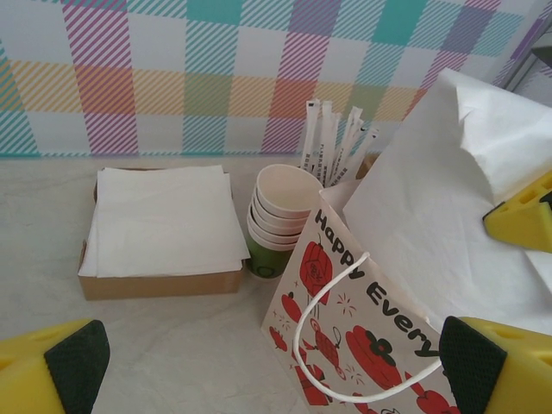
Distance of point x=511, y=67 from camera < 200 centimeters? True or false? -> true
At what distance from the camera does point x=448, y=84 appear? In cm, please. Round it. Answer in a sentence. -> The z-distance from the camera to point x=448, y=84 is 20 centimeters.
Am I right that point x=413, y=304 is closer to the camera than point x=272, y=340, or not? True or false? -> true
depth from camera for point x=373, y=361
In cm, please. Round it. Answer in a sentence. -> From the lens, point x=373, y=361 is about 28 centimeters away.
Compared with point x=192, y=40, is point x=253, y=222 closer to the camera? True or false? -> true
